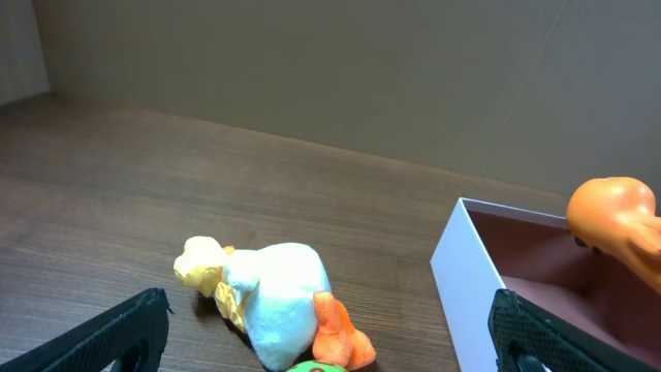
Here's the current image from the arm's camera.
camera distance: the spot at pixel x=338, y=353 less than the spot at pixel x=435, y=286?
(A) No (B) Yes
(B) Yes
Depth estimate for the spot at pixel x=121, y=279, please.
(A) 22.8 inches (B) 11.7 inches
(B) 11.7 inches
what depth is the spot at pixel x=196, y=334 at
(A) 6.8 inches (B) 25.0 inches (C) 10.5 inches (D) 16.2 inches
(C) 10.5 inches
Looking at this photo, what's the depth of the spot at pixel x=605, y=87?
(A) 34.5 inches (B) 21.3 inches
(B) 21.3 inches
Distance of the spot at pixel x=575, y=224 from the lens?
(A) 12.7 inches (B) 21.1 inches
(A) 12.7 inches
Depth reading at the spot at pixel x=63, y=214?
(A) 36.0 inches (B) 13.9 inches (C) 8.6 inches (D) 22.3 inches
(B) 13.9 inches
